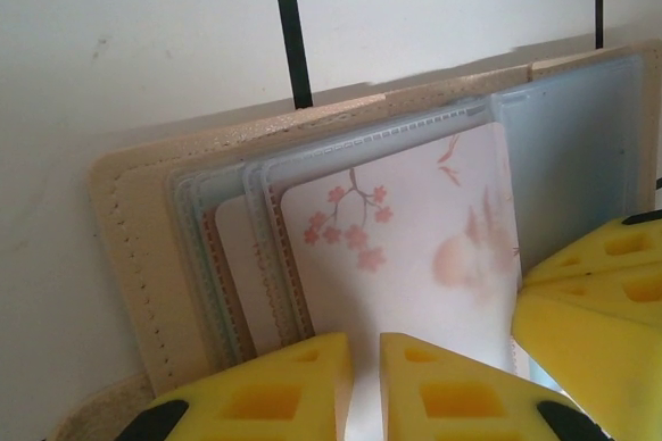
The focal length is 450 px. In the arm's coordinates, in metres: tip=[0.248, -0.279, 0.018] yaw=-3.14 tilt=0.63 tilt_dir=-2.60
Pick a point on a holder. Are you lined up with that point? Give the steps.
Holder: at (130, 255)
Going straight down, the gripper lands at: (360, 351)
Error right in the image: about -0.042 m
Error up in the image: about 0.026 m
Image right, in the arm's axes = (cos(yaw), sin(yaw)) = (cos(-3.14), sin(-3.14)) = (-1.000, -0.002)
Image up, in the arm's axes = (-sin(yaw), cos(yaw)) = (0.002, -1.000)
Move = error right * image right + error up * image up = -0.042 * (-1.000, -0.002) + 0.026 * (0.002, -1.000) = (0.042, -0.026) m
Target = tip + move = (0.248, -0.279) + (0.042, -0.026) = (0.290, -0.305) m
Length of the move = sqrt(0.042^2 + (-0.026)^2) = 0.049 m
Lined up (within 0.02 m)? 0.049 >= 0.02, so no
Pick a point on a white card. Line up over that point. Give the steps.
White card: at (404, 243)
Going straight down, the gripper lands at: (360, 351)
Error right in the image: about 0.009 m
Error up in the image: about 0.023 m
Image right, in the arm's axes = (cos(yaw), sin(yaw)) = (cos(-3.14), sin(-3.14)) = (-1.000, -0.002)
Image up, in the arm's axes = (-sin(yaw), cos(yaw)) = (0.002, -1.000)
Move = error right * image right + error up * image up = 0.009 * (-1.000, -0.002) + 0.023 * (0.002, -1.000) = (-0.009, -0.023) m
Target = tip + move = (0.248, -0.279) + (-0.009, -0.023) = (0.239, -0.302) m
Length of the move = sqrt((-0.009)^2 + (-0.023)^2) = 0.025 m
Lined up to begin with (within 0.02 m)? 0.025 >= 0.02, so no
